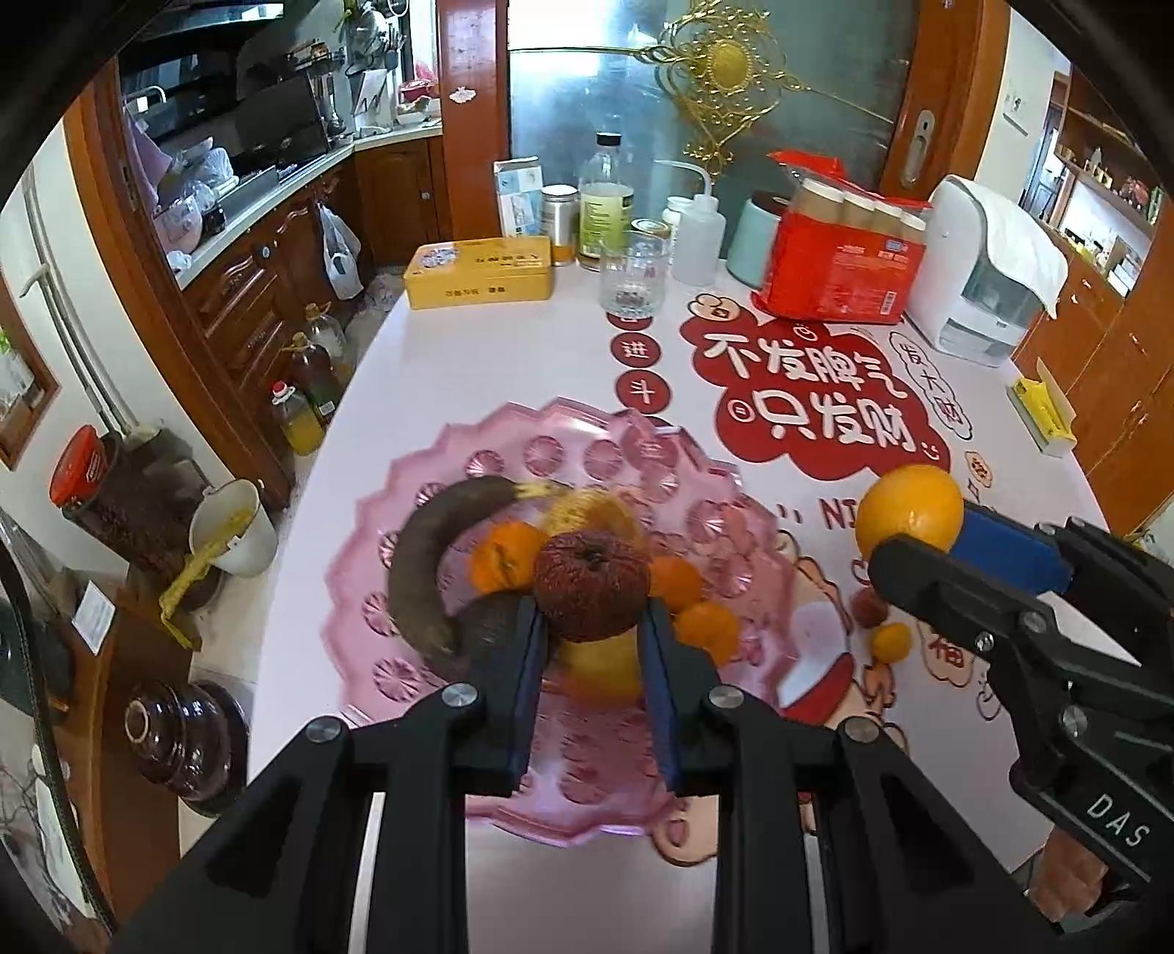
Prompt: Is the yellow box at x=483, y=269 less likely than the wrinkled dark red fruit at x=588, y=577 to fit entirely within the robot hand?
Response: Yes.

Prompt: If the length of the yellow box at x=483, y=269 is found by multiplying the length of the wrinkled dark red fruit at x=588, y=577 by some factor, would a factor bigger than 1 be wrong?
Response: No.

